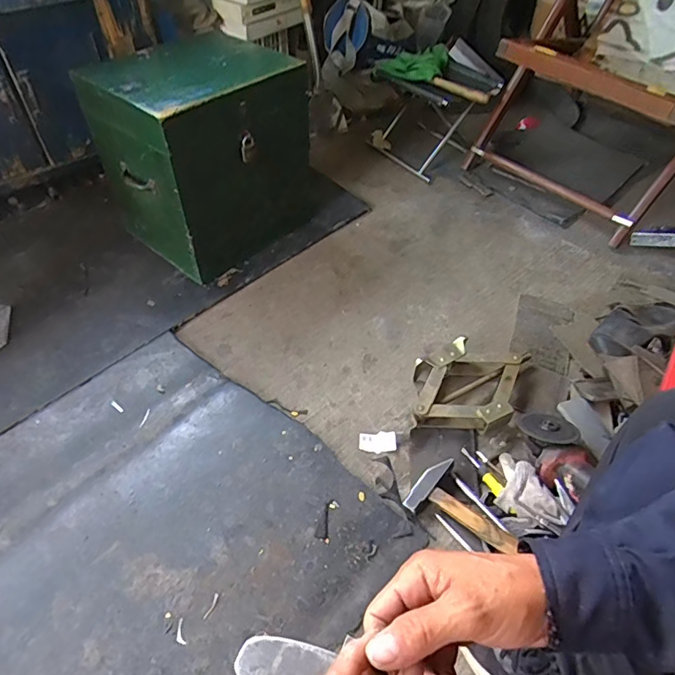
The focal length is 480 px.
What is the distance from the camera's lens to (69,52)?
978 millimetres

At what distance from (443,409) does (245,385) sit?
0.365 meters

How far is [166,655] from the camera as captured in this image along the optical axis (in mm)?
608

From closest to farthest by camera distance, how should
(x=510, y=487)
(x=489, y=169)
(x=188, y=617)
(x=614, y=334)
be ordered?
(x=188, y=617)
(x=510, y=487)
(x=614, y=334)
(x=489, y=169)

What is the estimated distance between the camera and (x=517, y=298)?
3.433ft

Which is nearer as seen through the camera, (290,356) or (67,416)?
(67,416)

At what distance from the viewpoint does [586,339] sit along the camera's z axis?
946 mm

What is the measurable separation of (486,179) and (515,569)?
3.669 feet

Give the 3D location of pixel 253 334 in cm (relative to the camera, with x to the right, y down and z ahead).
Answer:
(-17.1, -0.5, 98.2)

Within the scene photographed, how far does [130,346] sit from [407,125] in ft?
3.142

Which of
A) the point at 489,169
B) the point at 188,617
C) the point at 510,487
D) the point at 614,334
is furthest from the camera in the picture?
the point at 489,169

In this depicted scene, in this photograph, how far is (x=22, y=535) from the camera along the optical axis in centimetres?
69.5

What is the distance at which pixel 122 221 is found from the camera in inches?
43.81

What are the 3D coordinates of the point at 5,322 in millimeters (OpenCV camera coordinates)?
(-639, -29, 929)

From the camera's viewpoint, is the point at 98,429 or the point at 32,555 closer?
the point at 32,555

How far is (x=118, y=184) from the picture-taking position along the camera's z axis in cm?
98.3

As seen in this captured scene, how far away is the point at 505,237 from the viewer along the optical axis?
115.5 centimetres

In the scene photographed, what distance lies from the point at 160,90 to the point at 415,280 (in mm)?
621

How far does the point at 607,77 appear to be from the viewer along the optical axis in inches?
30.72

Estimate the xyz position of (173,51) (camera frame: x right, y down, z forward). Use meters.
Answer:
(-0.309, -0.540, 0.911)

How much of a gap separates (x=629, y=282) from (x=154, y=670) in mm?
1076

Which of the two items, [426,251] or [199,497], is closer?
[199,497]

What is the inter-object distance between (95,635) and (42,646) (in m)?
0.062
